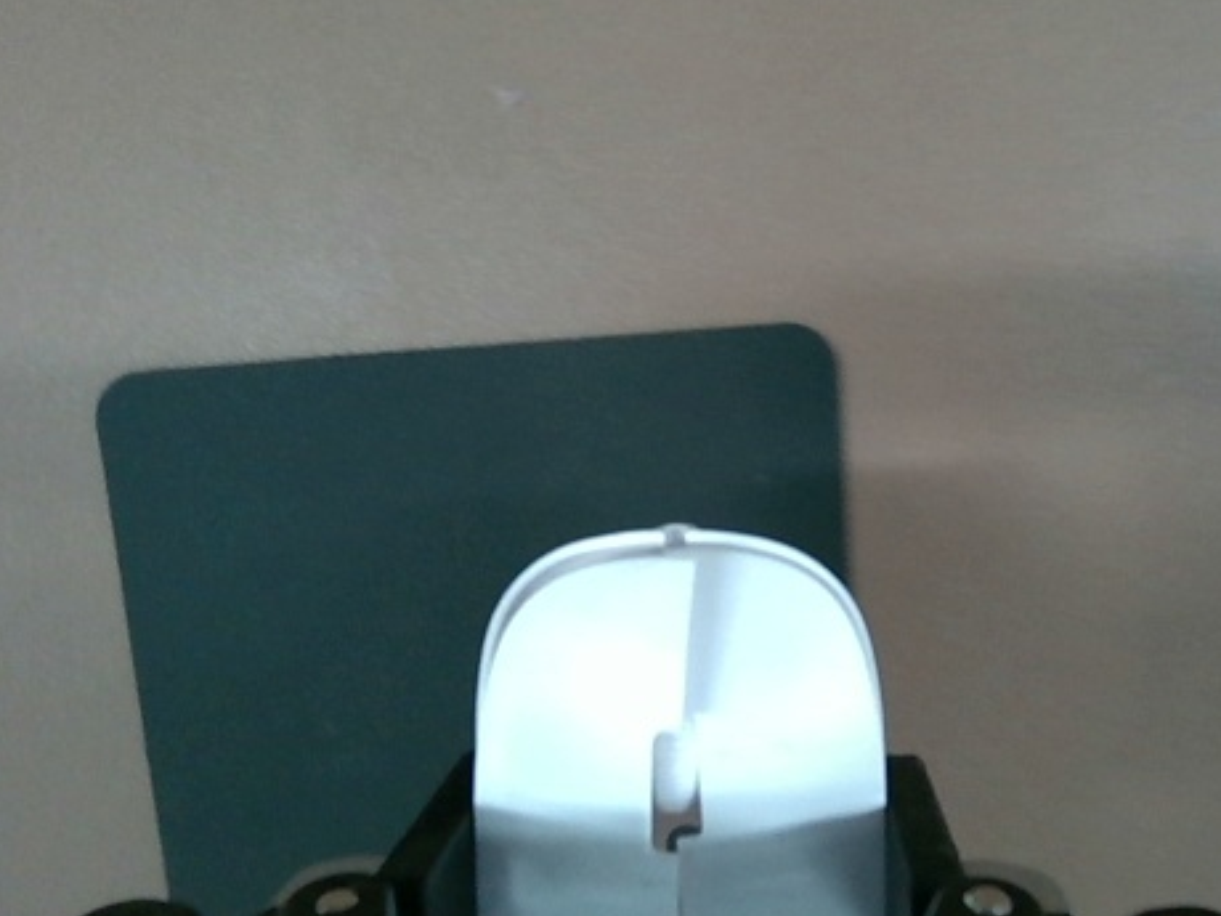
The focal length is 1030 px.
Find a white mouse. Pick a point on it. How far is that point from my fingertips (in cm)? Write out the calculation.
Where the fingertips would meet: at (689, 841), depth: about 16.4 cm
White mouse: at (683, 765), depth: about 13.3 cm
Ahead = object depth - fingertip depth = 13.3 - 16.4 = -3.1 cm
Right of the fingertips: about 0.1 cm
Down from the fingertips: about -2.2 cm
Distance = sqrt(ahead^2 + right^2 + down^2) = sqrt((-3.1)^2 + 0.1^2 + (-2.2)^2) = 3.8 cm
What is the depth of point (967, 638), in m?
0.229
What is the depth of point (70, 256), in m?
0.223
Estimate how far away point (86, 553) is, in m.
0.231
